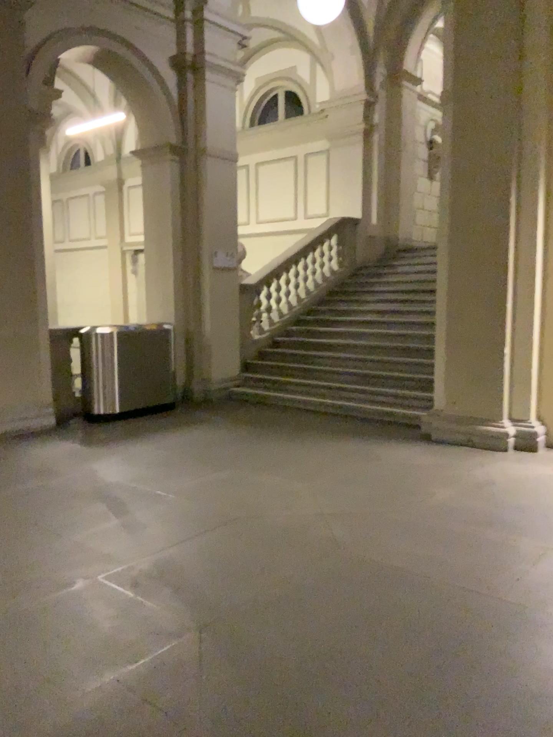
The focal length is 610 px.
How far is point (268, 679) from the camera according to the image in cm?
218

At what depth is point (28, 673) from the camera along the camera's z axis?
2225mm

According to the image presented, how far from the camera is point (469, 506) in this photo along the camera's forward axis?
3898 mm

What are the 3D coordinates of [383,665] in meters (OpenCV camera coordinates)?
(0.40, 1.12, 2.26)

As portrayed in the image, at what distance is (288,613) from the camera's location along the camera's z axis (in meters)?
2.62

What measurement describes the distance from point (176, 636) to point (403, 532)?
154 centimetres

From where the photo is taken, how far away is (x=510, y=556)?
3189mm

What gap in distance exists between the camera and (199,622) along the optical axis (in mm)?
2561

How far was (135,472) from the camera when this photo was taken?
464cm

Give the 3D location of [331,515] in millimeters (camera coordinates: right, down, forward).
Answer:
(344, 954, 3781)

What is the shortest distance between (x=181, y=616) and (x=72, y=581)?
65 centimetres

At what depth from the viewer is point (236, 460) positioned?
4926mm

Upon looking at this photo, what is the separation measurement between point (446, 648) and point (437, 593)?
440mm

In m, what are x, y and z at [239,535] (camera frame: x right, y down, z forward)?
(-0.20, 0.99, 3.47)

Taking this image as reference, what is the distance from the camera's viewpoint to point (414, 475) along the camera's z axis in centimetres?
456

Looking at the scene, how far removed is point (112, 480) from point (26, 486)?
1.94 feet

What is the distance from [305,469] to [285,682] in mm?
2576
